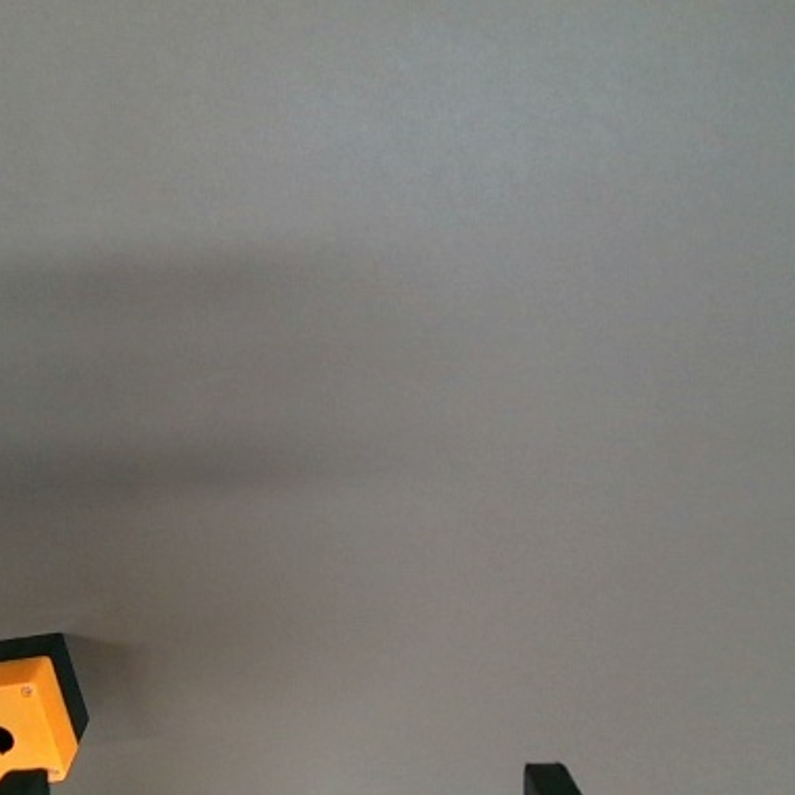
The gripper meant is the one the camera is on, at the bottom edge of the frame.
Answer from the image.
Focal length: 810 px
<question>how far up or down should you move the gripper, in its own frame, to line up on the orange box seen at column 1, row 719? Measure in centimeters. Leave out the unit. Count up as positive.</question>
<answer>-13.2</answer>
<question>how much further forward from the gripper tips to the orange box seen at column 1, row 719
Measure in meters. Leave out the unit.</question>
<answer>0.343</answer>
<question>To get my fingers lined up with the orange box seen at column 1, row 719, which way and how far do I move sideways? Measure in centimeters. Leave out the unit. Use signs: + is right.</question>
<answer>-20.7</answer>
